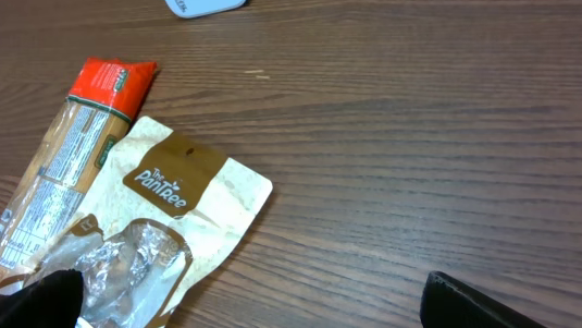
1. Determine if the end effector, advanced 7 cm along its pointing direction, would still be short of the crinkled packet near [171, 205]. True or false?
true
2. lateral offset of the crinkled packet near [171, 205] from the gripper fingers? A rough figure will do.
left 6 cm
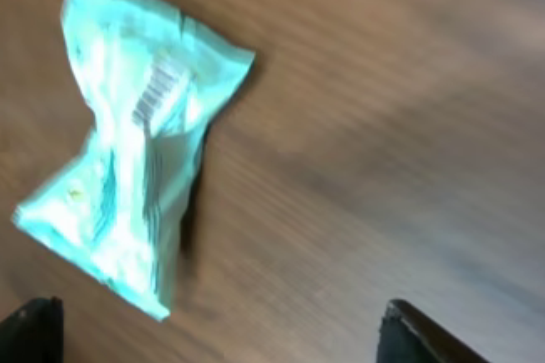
3. Determine if the end effector, advanced 20 cm along its pointing direction, would still be short of the crinkled packet near [159, 71]. True or false?
false
4. lateral offset of the crinkled packet near [159, 71] from the gripper fingers? A rough figure will do.
left 2 cm
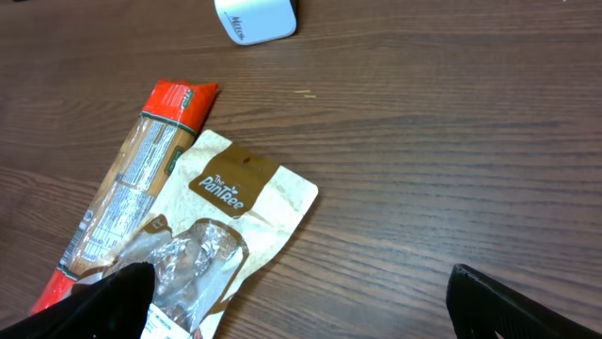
5. Determine if the end effector, advanced 30 cm along its pointing direction, would still be short of the crinkled packet near [230, 206]. True or false?
false
6. lateral offset of the crinkled packet near [230, 206] from the gripper fingers? A rough figure will do.
left 6 cm
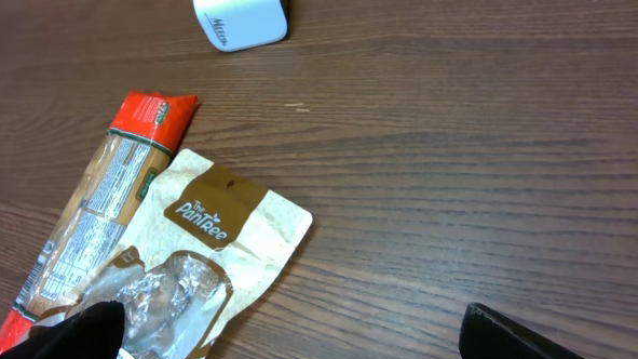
7. Determine if the end effector, advanced 24 cm along its pointing direction, would still be short of the crinkled packet near [212, 237]. True or false?
false
8. lateral offset of the crinkled packet near [212, 237] from the gripper fingers? A rough figure will do.
left 6 cm
